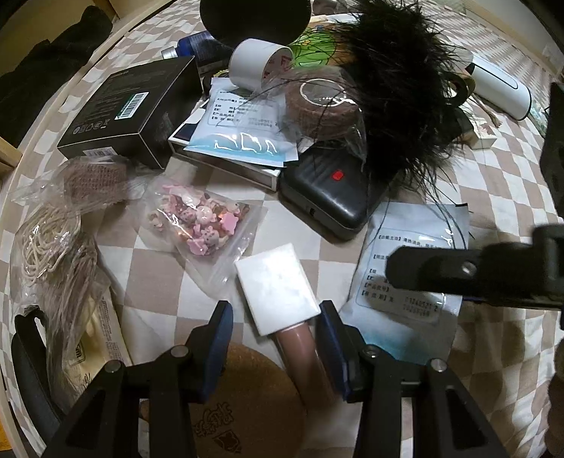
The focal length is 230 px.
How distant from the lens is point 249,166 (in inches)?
5.40

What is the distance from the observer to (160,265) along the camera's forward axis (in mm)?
126

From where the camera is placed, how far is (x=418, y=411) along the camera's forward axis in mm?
47

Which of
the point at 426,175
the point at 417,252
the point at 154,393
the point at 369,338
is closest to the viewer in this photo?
the point at 154,393

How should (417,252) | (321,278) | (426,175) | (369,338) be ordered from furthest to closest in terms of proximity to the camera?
(426,175), (321,278), (369,338), (417,252)

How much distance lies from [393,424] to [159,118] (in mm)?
190

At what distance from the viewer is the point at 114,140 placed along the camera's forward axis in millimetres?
116

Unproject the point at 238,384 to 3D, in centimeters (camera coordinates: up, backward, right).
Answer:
(-7.7, -9.6, -2.1)

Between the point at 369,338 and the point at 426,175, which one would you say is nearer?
the point at 369,338

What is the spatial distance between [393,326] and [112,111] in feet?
0.751

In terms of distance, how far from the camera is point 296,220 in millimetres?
141

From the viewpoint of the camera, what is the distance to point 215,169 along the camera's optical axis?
0.154m

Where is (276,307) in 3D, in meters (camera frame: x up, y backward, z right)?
(-0.036, -0.105, -0.003)

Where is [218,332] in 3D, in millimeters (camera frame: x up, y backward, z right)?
(-43, -89, -27)

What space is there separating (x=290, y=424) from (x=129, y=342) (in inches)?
4.12

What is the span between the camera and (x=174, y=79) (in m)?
0.134

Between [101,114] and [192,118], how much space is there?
76mm

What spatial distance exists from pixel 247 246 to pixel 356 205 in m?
0.066

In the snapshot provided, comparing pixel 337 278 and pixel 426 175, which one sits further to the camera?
pixel 426 175

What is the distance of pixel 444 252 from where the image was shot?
3.01 inches

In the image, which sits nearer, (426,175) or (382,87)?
(382,87)

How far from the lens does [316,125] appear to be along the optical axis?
5.01 inches

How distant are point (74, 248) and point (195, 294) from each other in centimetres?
8.4
